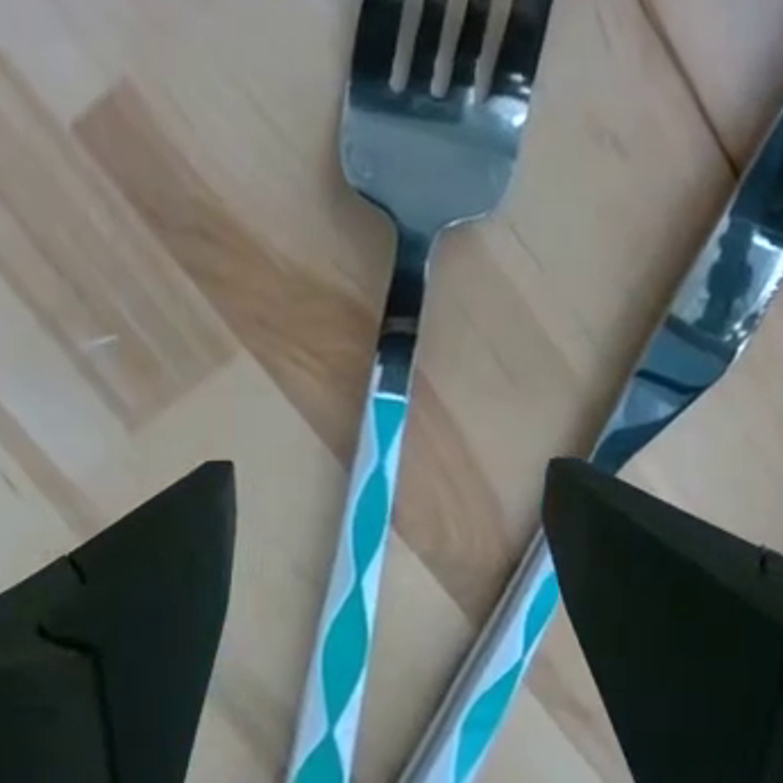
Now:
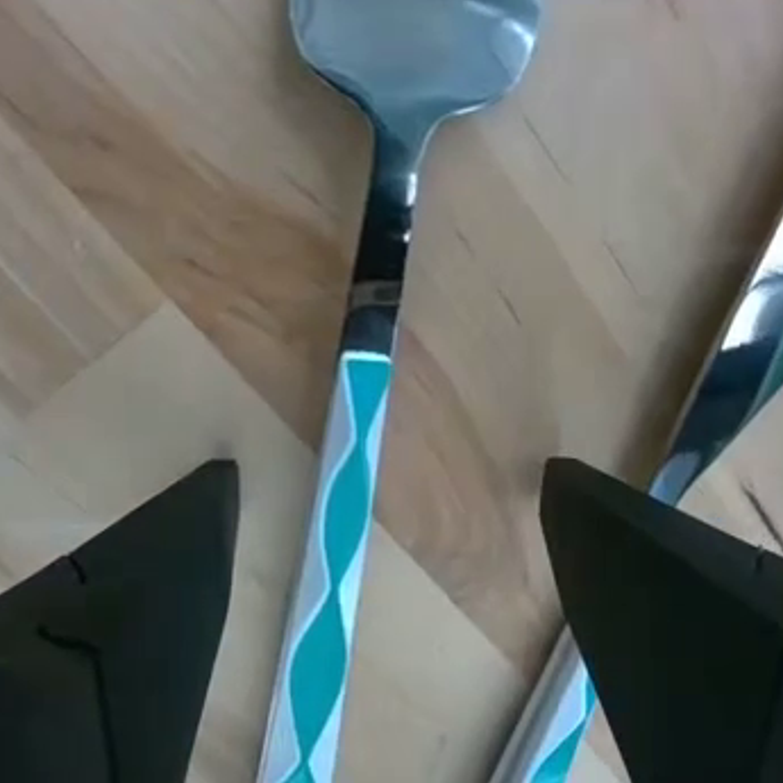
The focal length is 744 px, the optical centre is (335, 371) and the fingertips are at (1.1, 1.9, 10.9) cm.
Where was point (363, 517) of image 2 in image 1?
[382, 524]
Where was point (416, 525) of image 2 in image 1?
[428, 536]
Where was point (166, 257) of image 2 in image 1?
[245, 318]
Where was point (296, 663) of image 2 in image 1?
[326, 648]
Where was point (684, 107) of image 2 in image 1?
[628, 211]
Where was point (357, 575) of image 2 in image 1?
[377, 571]
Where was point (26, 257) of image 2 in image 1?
[146, 314]
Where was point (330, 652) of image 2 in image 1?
[354, 638]
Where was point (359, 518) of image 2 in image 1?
[379, 524]
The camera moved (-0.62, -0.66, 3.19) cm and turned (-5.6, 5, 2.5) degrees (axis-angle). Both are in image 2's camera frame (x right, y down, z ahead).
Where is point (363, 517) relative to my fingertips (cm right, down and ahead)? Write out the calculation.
Same point in image 1: (382, 524)
Lens distortion: small
Corrected for the turn = (382, 524) rotated by (5.6, -5, -2.5) degrees = (322, 448)
Disparity in y = 448 − 517 = -69 px
Pixels from centre = 448 − 371 = 77 px
Depth = (focal length × move down − pixels from centre × move ahead) ÷ disparity = (744 × (-0.66) − 77 × 3.19) ÷ (-69) = (-491.04 − 245.63) ÷ (-69) = -736.67 ÷ (-69) = 10.7 cm
Right of the camera = (x − centre x) × depth ÷ focal length = (363 − 335) × 10.7 ÷ 744 = 0.4 cm
Down from the camera = (y − centre y) × depth ÷ focal length = (517 − 371) × 10.7 ÷ 744 = 2.1 cm
Offset = (right, down, depth) − fingertips = (0.4, 2.1, 10.7) − (1.1, 1.9, 10.9) = (-0.7, 0.2, -0.2) cm
Would closing now pinch that exact spot? yes
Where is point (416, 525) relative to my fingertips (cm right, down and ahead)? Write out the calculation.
Same point in image 1: (428, 536)
Lens distortion: small
Corrected for the turn = (428, 536) rotated by (5.6, -5, -2.5) degrees = (367, 457)
Disparity in y = 457 − 525 = -68 px
Pixels from centre = 457 − 371 = 86 px
Depth = (focal length × move down − pixels from centre × move ahead) ÷ disparity = (744 × (-0.66) − 86 × 3.19) ÷ (-68) = (-491.04 − 274.34) ÷ (-68) = -765.38 ÷ (-68) = 11.3 cm
Right of the camera = (x − centre x) × depth ÷ focal length = (416 − 335) × 11.3 ÷ 744 = 1.2 cm
Down from the camera = (y − centre y) × depth ÷ focal length = (525 − 371) × 11.3 ÷ 744 = 2.3 cm
Offset = (right, down, depth) − fingertips = (1.2, 2.3, 11.3) − (1.1, 1.9, 10.9) = (0.1, 0.4, 0.4) cm
Would closing now pinch that exact spot? yes
